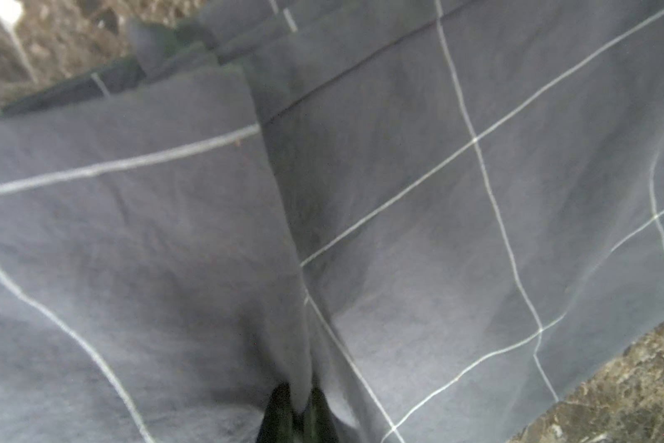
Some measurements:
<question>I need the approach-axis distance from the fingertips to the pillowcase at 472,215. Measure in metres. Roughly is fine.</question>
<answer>Around 0.04 metres forward.</answer>
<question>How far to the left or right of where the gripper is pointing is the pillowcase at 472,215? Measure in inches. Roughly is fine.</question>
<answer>My estimate is 3 inches to the right.</answer>
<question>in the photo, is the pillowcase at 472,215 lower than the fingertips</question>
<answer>No.</answer>
